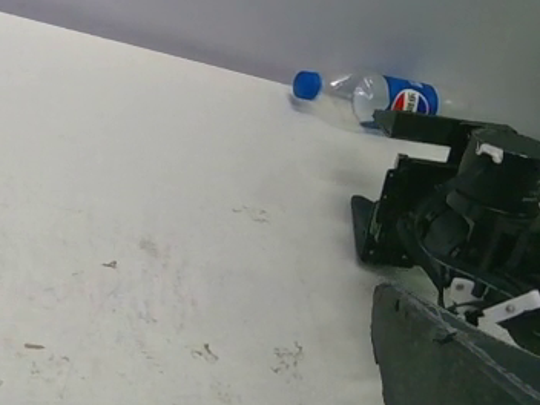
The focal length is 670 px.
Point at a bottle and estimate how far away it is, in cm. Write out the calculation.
Position in the image: (364, 92)
Edges: (364, 128), (365, 72)
Size in the image = sqrt((365 - 364)**2 + (128 - 72)**2) = 56 px
Real size ~ 6.1 cm
Depth = focal length * real size / size in the image = 670 * 6.1 / 56 = 73.0 cm
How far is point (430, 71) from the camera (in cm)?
78.9
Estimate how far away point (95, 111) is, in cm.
59.5
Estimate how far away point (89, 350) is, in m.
0.444
